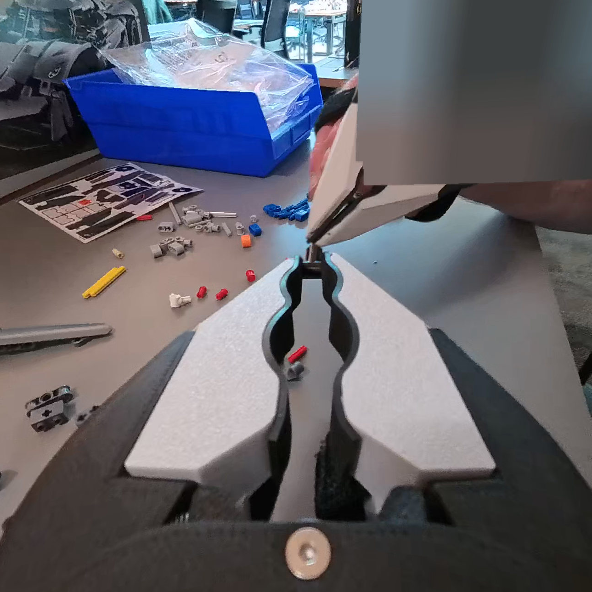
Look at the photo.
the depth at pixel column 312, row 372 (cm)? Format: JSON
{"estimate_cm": 23.8}
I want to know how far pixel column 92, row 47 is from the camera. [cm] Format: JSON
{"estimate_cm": 54.7}
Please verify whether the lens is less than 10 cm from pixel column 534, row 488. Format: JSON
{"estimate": true}
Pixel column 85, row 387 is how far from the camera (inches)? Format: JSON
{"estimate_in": 9.3}
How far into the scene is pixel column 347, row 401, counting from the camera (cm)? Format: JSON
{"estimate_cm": 7.5}
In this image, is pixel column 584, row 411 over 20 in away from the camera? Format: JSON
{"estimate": false}
